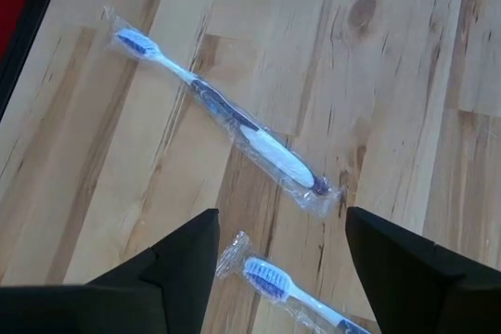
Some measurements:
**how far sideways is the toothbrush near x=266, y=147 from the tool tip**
0.7 cm to the left.

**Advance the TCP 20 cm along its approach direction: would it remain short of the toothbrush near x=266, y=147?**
No.

